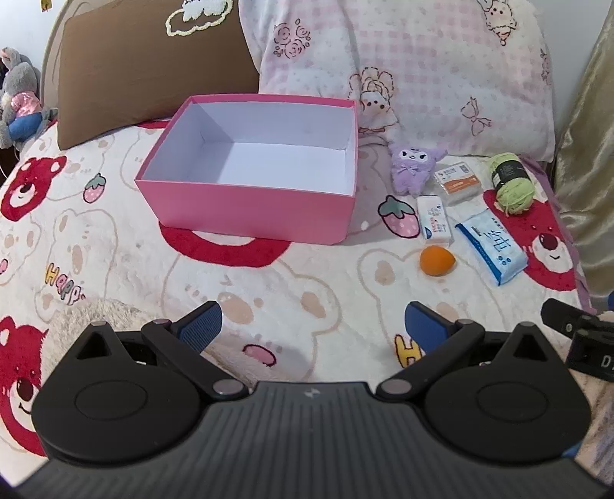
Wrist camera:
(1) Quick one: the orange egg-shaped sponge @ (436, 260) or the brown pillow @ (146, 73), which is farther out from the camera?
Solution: The brown pillow.
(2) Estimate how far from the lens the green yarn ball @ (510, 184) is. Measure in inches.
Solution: Around 16 inches.
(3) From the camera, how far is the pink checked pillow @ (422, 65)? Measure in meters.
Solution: Around 0.42 meters.
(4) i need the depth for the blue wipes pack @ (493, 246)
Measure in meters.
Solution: Around 0.38 meters.
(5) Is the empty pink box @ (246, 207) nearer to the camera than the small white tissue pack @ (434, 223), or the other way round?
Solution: The empty pink box.
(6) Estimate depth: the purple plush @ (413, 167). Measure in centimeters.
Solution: Around 44 centimeters.
